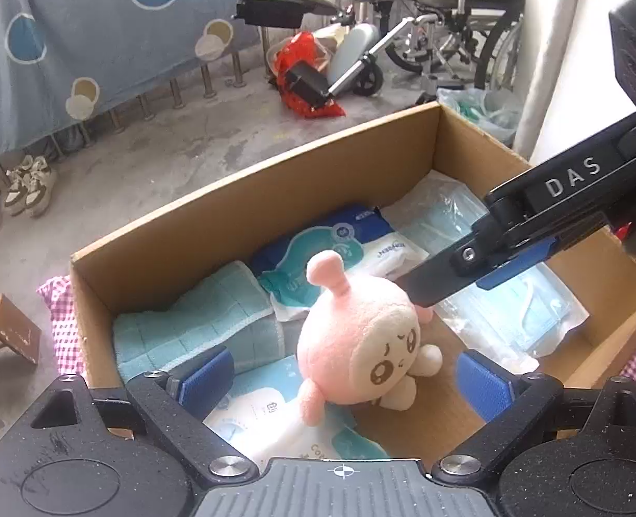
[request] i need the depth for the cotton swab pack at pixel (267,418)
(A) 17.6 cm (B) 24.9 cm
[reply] (B) 24.9 cm
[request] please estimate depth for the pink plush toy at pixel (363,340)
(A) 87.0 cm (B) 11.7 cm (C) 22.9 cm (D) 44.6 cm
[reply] (C) 22.9 cm
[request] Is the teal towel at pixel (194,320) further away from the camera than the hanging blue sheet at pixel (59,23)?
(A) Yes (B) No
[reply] (B) No
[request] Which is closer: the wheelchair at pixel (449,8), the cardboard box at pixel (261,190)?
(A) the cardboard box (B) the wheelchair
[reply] (A) the cardboard box
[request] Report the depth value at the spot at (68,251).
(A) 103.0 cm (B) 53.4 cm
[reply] (A) 103.0 cm
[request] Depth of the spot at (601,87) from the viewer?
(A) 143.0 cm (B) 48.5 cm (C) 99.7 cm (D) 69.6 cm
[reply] (D) 69.6 cm
